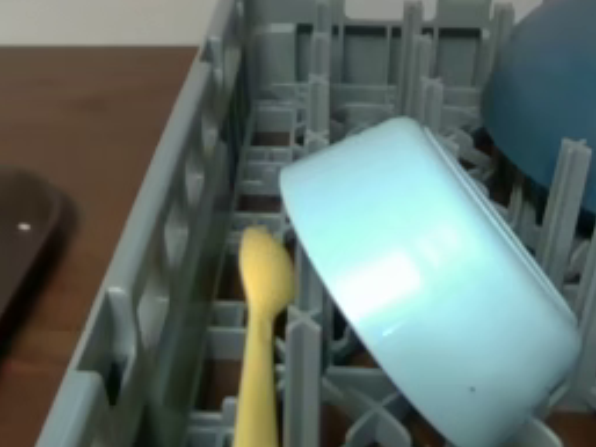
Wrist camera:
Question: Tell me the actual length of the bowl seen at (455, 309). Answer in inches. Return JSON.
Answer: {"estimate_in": 4.0}

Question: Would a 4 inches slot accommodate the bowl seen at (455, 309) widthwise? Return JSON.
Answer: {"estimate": true}

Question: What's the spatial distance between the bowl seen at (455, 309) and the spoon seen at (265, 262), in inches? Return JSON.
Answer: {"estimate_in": 5.3}

